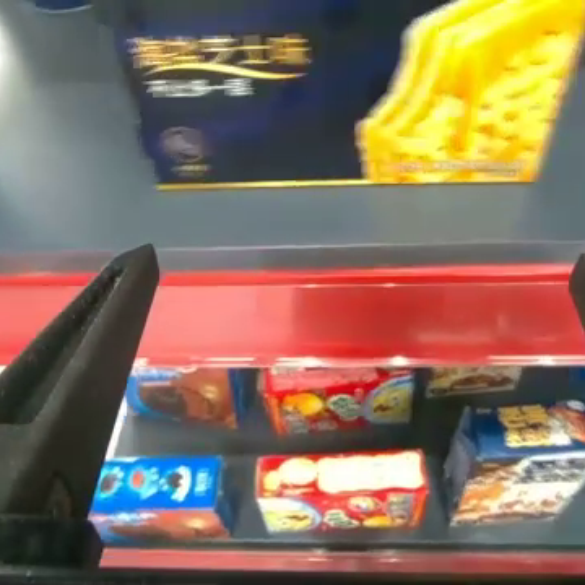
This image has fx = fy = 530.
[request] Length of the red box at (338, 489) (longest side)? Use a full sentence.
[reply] The longest side of the red box at (338, 489) is approximately 14.9 cm.
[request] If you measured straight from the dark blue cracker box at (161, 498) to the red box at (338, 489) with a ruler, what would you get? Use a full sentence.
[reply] Taking depth into account, the dark blue cracker box at (161, 498) and the red box at (338, 489) are 15.3 cm apart.
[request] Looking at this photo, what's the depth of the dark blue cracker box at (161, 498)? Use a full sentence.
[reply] The camera sees the dark blue cracker box at (161, 498) at a depth of 45.7 cm.
